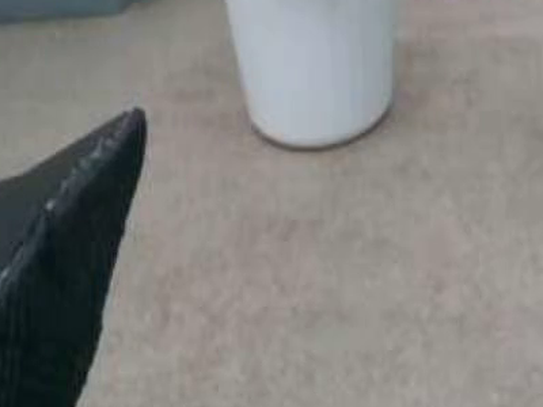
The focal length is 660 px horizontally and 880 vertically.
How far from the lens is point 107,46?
3.663 ft

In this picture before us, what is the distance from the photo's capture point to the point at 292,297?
63.5cm

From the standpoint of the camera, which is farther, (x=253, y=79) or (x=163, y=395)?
(x=253, y=79)

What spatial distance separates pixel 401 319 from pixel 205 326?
0.18m

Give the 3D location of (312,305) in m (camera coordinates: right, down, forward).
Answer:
(0.041, 0.071, 0.622)

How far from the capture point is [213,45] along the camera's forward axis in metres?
1.06

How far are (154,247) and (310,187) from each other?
176mm

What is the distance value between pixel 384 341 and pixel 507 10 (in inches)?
23.16

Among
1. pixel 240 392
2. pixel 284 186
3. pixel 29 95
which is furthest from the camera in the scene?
pixel 29 95

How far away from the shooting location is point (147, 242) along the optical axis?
73.2 cm

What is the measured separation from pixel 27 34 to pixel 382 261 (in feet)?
2.67

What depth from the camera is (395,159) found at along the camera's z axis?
764mm

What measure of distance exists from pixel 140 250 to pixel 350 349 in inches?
10.15

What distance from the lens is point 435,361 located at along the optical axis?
554mm

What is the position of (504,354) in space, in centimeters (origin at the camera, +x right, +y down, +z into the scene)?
(19.7, 9.6, 54.5)

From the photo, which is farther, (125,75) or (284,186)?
(125,75)

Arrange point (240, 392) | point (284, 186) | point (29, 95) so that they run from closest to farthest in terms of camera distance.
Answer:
1. point (240, 392)
2. point (284, 186)
3. point (29, 95)

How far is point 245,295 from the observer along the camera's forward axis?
25.54 inches

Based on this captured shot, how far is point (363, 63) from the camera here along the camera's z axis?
0.78m

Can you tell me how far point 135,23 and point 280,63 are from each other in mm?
473

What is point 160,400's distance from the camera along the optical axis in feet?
1.89

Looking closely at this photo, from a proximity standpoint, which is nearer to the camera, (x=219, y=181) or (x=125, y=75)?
(x=219, y=181)

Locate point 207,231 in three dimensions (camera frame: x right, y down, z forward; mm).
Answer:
(-66, 21, 727)
